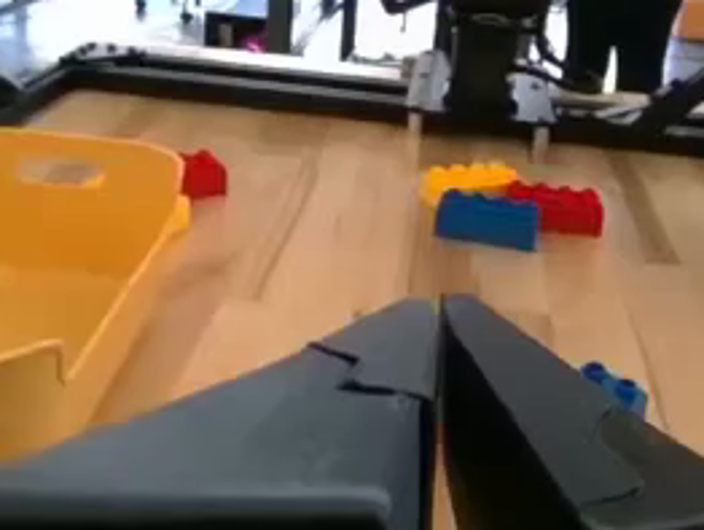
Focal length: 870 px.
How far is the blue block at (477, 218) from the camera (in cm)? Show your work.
Physical size ≈ 6.4 cm
Endpoints: (436, 212), (537, 227)
Size in pixels = √((537 - 436)² + (227 - 212)²) = 102 px
Depth = focal length × physical size / size in pixels = 870 × 6.4 / 102 = 54.6 cm
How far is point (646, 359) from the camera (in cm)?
44.1
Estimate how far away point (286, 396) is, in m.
0.07
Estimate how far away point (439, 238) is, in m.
0.56
